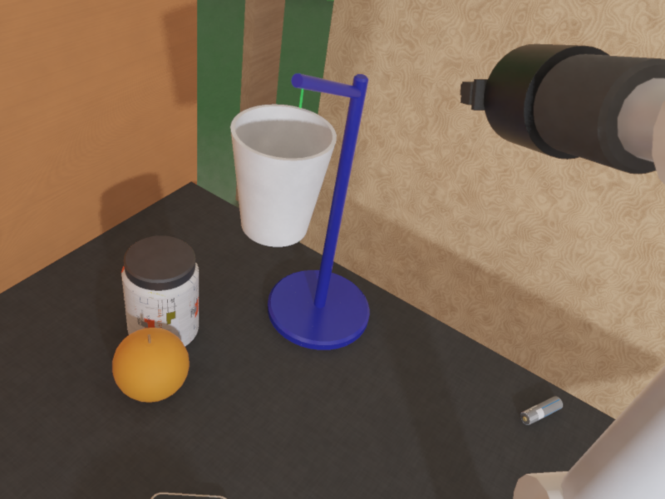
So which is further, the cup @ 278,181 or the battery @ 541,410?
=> The battery.
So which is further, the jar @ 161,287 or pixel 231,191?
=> Pixel 231,191.
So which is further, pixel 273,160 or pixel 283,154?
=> Pixel 283,154.
